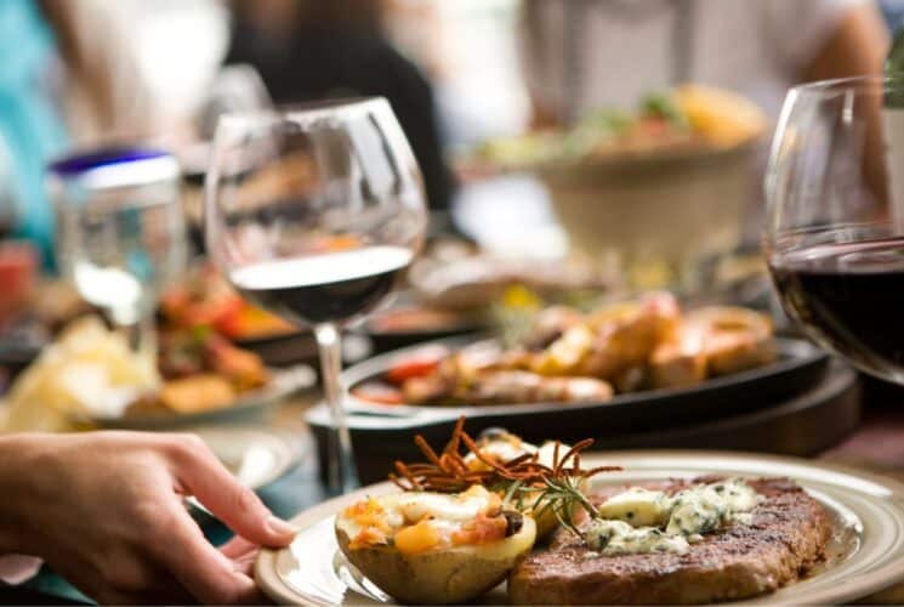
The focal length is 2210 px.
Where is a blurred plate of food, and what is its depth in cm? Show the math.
Location: (596, 366)
Opposite edges: (348, 380), (825, 355)
Span in the image = √((825 − 348)² + (380 − 355)²) = 478 px
True span ≈ 28.8 cm
Distance = focal length × true span ÷ span in the image = 2210 × 28.8 ÷ 478 = 133.2 cm
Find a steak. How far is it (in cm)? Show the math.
Location: (693, 571)
Opposite edges: (509, 590), (829, 532)
Span in the image = √((829 − 509)² + (590 − 532)²) = 325 px
True span ≈ 13.4 cm
Distance = focal length × true span ÷ span in the image = 2210 × 13.4 ÷ 325 = 91.1 cm
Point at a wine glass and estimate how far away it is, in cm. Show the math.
Location: (314, 222)
Opposite edges: (303, 106), (344, 488)
Span in the image = √((344 − 303)² + (488 − 106)²) = 384 px
True span ≈ 21.0 cm
Distance = focal length × true span ÷ span in the image = 2210 × 21.0 ÷ 384 = 120.9 cm
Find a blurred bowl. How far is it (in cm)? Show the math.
Location: (653, 204)
Opposite edges: (553, 209), (748, 199)
Span in the image = √((748 − 553)² + (209 − 199)²) = 195 px
True span ≈ 15.5 cm
Distance = focal length × true span ÷ span in the image = 2210 × 15.5 ÷ 195 = 175.7 cm
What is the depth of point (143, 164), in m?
1.803
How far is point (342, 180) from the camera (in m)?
1.199
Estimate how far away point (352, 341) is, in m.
1.763
